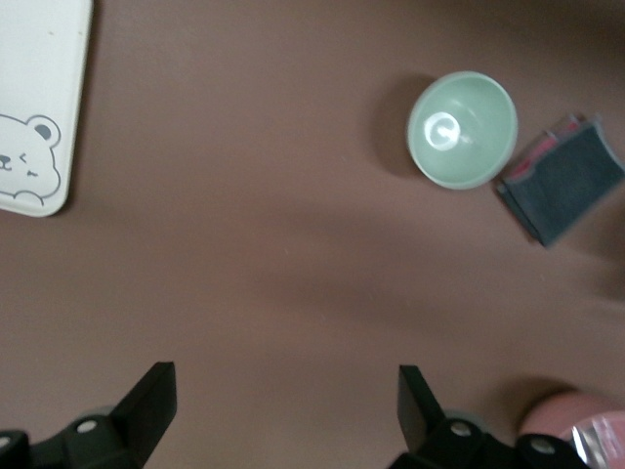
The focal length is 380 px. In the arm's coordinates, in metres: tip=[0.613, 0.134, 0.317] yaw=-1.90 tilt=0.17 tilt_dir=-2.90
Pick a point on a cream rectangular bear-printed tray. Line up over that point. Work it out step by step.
Cream rectangular bear-printed tray: at (39, 106)
Going straight down, the gripper lands at: (279, 219)
Offset right in the image: about -0.254 m
Offset up in the image: about 0.134 m
Image right, in the arm's axes = (cos(yaw), sin(yaw)) = (cos(-1.90), sin(-1.90)) = (-0.323, -0.946)
Image up, in the arm's axes = (-sin(yaw), cos(yaw)) = (0.946, -0.323)
Move = offset right * image right + offset up * image up = -0.254 * (-0.323, -0.946) + 0.134 * (0.946, -0.323) = (0.209, 0.197) m
New position = tip + move = (0.613, 0.134) + (0.209, 0.197) = (0.822, 0.331) m
Length of the move = sqrt(0.209^2 + 0.197^2) = 0.287 m
Lined up before the move (within 0.02 m)? 0.287 >= 0.02, so no
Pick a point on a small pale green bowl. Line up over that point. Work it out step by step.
Small pale green bowl: at (460, 129)
Going straight down, the gripper lands at: (279, 219)
Offset right in the image: about 0.219 m
Offset up in the image: about 0.105 m
Image right, in the arm's axes = (cos(yaw), sin(yaw)) = (cos(-1.90), sin(-1.90)) = (-0.323, -0.946)
Image up, in the arm's axes = (-sin(yaw), cos(yaw)) = (0.946, -0.323)
Move = offset right * image right + offset up * image up = 0.219 * (-0.323, -0.946) + 0.105 * (0.946, -0.323) = (0.029, -0.241) m
New position = tip + move = (0.613, 0.134) + (0.029, -0.241) = (0.642, -0.107) m
Length of the move = sqrt(0.029^2 + (-0.241)^2) = 0.243 m
Lined up before the move (within 0.02 m)? 0.243 >= 0.02, so no
